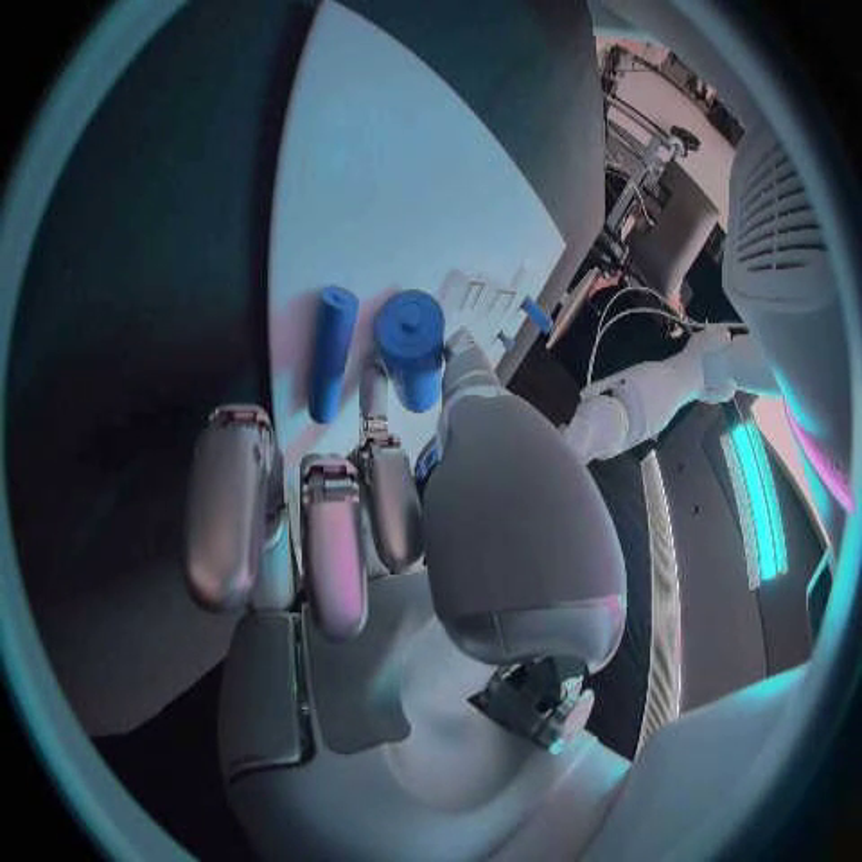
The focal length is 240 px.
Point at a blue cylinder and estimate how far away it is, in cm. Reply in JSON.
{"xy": [336, 313], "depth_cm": 8.5}
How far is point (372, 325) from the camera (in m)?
0.118
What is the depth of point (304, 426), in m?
0.123
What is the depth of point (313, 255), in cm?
7.1
